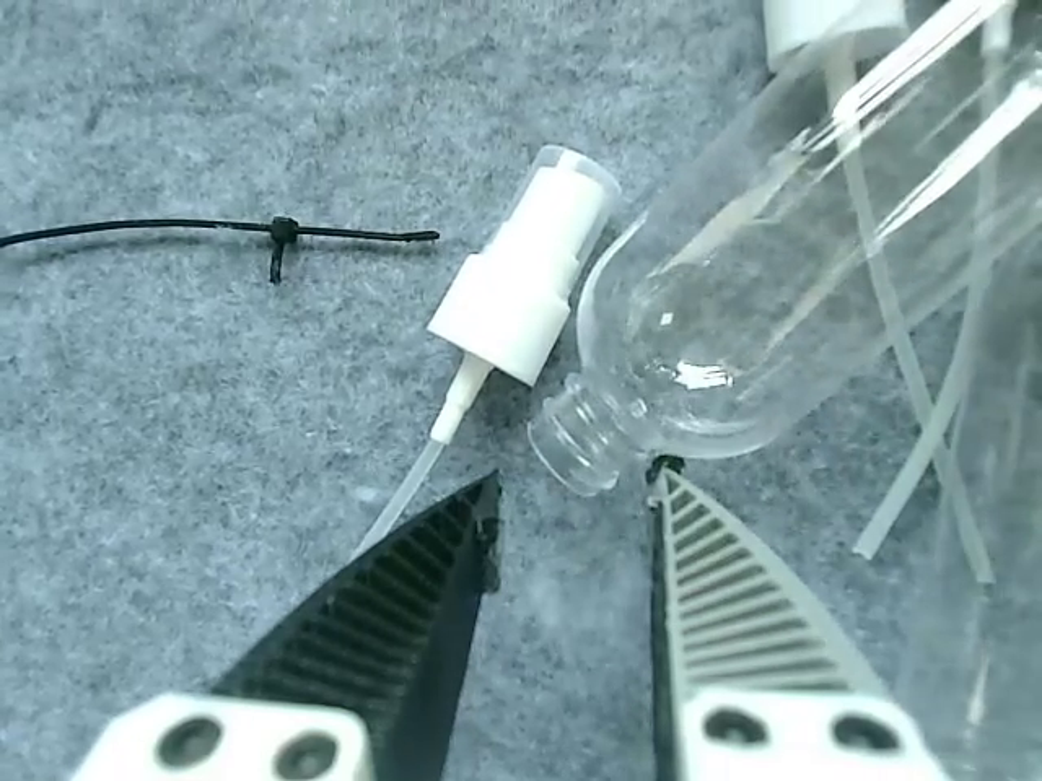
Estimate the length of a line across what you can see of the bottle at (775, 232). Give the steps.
Real span ≈ 5.0 cm
Edges: (700, 156), (886, 345)
Span in the image = sqrt((886 - 700)^2 + (345 - 156)^2) = 265 px
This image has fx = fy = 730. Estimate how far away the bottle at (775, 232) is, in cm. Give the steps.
Distance from the camera = focal length * real span / span in the image = 730 * 5.0 / 265 = 13.8 cm
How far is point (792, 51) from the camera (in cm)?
13.5
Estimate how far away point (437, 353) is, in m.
0.155
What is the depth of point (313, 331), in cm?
16.2
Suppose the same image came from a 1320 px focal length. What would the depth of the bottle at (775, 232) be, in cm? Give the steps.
Distance from the camera = focal length * real span / span in the image = 1320 * 5.0 / 265 = 24.9 cm
